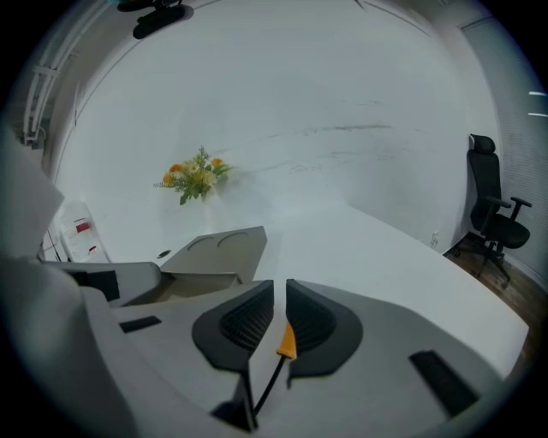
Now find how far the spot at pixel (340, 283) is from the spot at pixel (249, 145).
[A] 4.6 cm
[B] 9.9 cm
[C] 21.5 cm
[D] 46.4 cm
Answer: D
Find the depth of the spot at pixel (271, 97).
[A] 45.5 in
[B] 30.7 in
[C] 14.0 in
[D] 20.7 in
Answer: C
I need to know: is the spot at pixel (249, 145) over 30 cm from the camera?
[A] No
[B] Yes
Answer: B
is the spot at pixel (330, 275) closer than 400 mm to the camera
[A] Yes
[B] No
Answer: A
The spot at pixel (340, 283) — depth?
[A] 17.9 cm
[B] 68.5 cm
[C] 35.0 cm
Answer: A
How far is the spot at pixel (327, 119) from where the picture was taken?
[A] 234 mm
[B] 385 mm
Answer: B
